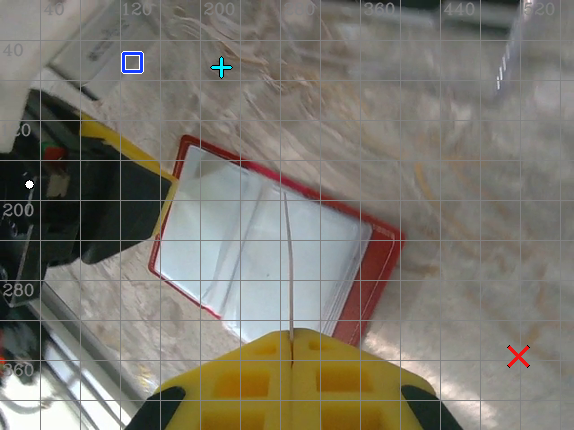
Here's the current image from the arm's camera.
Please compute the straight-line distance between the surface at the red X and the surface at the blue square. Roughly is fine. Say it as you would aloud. Two hundred five millimetres.
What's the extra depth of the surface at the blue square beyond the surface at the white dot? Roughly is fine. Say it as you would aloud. Twenty-two millimetres.
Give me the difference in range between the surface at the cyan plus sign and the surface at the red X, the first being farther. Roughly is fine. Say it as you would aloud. Seventy-one millimetres.
